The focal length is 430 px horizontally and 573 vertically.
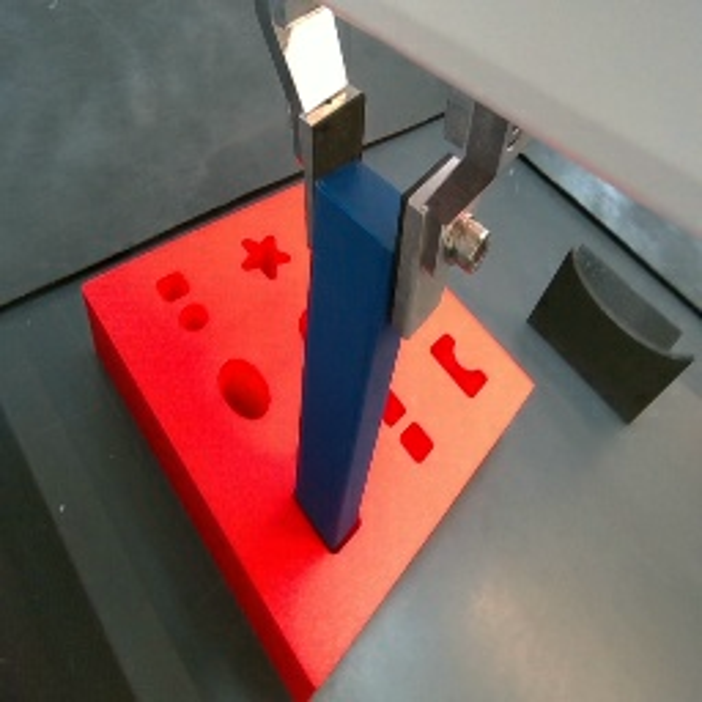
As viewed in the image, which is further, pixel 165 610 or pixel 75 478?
pixel 75 478

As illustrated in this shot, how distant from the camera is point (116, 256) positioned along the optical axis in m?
0.352

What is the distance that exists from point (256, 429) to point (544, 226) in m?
0.453

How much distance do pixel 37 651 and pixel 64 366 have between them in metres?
0.139

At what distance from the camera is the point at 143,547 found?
25.1 cm

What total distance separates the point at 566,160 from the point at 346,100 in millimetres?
578

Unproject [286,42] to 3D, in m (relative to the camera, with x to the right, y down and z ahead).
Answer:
(-0.015, -0.064, 0.118)

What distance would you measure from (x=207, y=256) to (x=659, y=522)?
39.6 centimetres

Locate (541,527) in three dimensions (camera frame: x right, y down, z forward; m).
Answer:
(0.151, 0.099, 0.323)

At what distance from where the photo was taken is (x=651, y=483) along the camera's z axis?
0.372 metres

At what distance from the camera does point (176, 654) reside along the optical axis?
0.753ft

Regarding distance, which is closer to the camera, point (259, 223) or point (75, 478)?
point (75, 478)

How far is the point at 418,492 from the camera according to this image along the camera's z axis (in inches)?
10.10

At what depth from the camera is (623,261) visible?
0.551 meters

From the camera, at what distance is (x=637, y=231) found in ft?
1.823

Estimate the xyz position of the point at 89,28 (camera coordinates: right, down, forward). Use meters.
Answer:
(-0.193, -0.186, 0.323)

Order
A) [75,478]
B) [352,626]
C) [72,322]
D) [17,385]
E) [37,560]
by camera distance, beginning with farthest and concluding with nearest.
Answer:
[72,322] > [17,385] > [75,478] > [37,560] > [352,626]

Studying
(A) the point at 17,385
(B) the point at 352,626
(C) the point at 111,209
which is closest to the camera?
(B) the point at 352,626

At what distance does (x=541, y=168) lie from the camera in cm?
60.5

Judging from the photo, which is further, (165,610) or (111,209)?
(111,209)

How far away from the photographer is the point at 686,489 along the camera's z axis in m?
0.379

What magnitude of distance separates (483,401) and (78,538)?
265mm

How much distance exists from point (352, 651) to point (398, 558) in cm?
5.6
